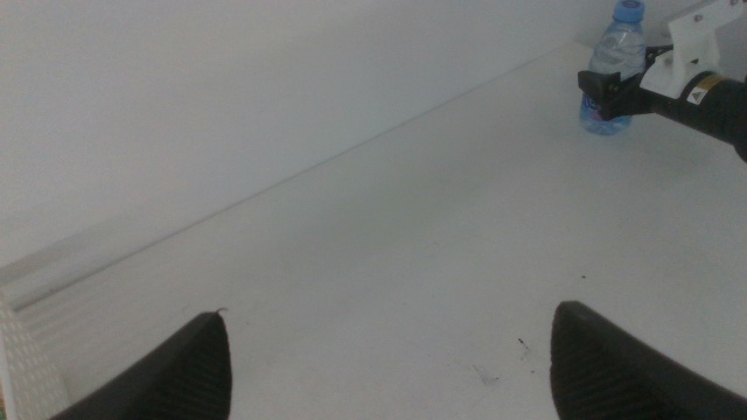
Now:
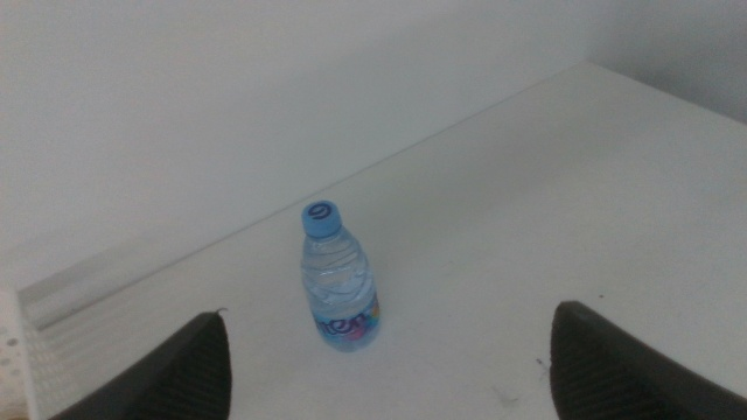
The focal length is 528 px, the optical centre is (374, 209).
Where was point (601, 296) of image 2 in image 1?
[584, 277]
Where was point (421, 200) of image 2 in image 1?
[407, 180]
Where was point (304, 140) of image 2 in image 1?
[287, 119]
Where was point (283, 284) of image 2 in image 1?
[266, 264]
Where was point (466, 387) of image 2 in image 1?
[449, 367]
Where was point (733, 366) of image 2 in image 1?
[712, 346]
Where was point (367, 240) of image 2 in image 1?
[351, 221]
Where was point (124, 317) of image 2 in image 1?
[103, 298]
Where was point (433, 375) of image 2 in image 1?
[417, 354]
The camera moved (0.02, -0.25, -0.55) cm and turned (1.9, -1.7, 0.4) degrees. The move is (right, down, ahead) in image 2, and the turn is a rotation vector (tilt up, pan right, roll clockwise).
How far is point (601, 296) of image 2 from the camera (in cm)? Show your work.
In image 1: (584, 277)
Lens distortion: small
Without the rotation = (584, 277) rotated by (-1.9, 1.7, -0.4) degrees = (604, 294)
Disparity in x = 604 - 601 = 3 px, too small to triangulate
Estimated depth: about 51.9 cm
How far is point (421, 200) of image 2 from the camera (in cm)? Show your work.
In image 1: (407, 180)
Lens distortion: small
Without the rotation = (407, 180) rotated by (-1.9, 1.7, -0.4) degrees = (423, 197)
Disparity in y = 197 - 200 = -3 px, too small to triangulate
Estimated depth: about 66.0 cm
